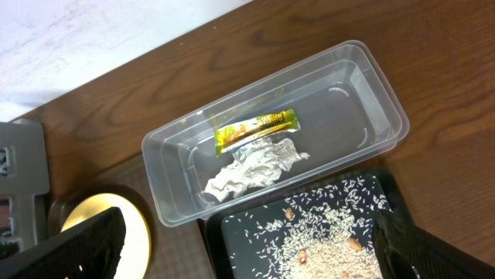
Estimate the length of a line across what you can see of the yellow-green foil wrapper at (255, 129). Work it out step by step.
Physical size ≈ 13.1 cm
Edge pixels: (215, 142), (295, 117)
Size in pixels = √((295 − 215)² + (142 − 117)²) = 84 px
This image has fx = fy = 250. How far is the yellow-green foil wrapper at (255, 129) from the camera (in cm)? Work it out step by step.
Depth = focal length × physical size ÷ size in pixels = 250 × 13.1 ÷ 84 = 39.0 cm
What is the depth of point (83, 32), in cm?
42.3
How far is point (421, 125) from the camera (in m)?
0.35
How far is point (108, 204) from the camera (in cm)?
46.1
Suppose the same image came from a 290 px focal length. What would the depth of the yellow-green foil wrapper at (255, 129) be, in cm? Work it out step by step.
Depth = focal length × physical size ÷ size in pixels = 290 × 13.1 ÷ 84 = 45.2 cm
